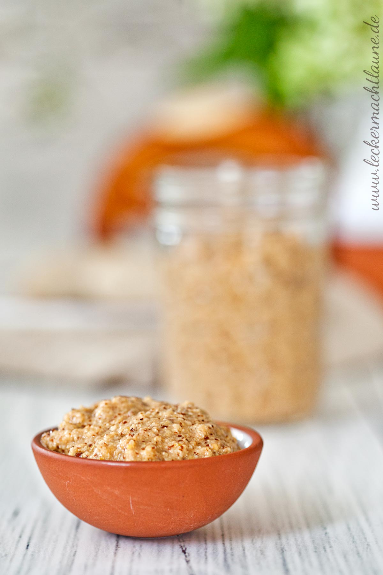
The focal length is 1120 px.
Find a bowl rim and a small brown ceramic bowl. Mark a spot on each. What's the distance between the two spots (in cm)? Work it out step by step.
Bowl rim: pixel (197, 461), depth ≈ 38.1 cm
Small brown ceramic bowl: pixel (150, 487), depth ≈ 37.9 cm
Difference in the image plane ≈ 1.8 cm
Depth difference = 38.1 - 37.9 = 0.2 cm
Total distance = √(difference in the image plane² + depth difference²) = √(1.8² + 0.2²) = 1.8 cm
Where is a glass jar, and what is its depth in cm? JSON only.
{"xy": [243, 286], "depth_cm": 53.0}
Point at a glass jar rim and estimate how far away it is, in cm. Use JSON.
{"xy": [243, 183], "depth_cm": 55.2}
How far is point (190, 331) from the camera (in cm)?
54.4
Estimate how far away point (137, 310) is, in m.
0.657
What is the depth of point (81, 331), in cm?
64.4
